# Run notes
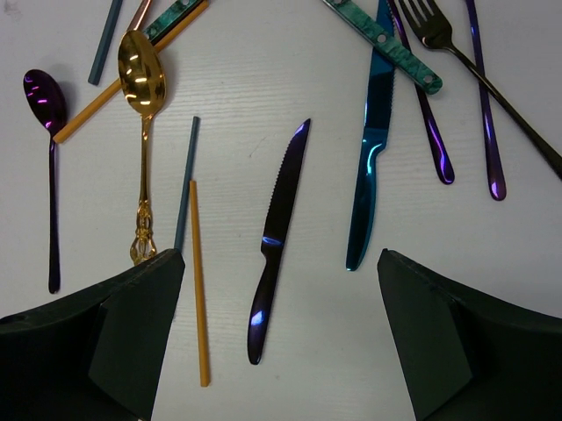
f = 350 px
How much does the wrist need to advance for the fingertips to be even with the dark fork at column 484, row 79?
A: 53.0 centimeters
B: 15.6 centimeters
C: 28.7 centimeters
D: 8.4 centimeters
B

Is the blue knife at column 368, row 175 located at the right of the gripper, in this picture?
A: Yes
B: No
A

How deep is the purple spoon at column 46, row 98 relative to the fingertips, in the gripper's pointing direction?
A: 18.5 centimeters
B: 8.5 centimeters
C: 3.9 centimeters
A

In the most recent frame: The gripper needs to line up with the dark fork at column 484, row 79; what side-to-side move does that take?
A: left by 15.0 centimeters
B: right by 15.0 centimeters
B

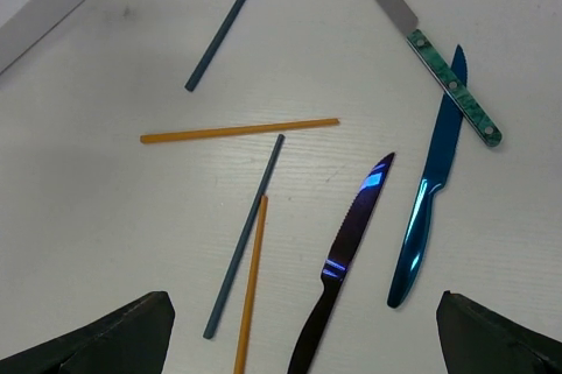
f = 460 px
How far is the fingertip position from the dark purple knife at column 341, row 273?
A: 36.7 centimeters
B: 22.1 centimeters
B

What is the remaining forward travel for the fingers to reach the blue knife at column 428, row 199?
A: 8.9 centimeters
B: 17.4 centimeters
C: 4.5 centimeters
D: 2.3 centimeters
B

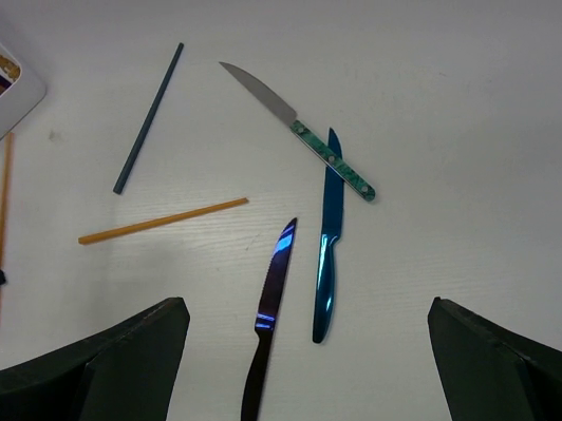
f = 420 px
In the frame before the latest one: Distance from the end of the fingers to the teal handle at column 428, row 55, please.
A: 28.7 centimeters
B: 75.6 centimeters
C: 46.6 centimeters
A

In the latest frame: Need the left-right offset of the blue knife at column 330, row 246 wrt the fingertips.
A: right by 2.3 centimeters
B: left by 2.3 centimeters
A

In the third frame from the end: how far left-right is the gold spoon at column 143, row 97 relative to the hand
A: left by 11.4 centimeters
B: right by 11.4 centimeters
A

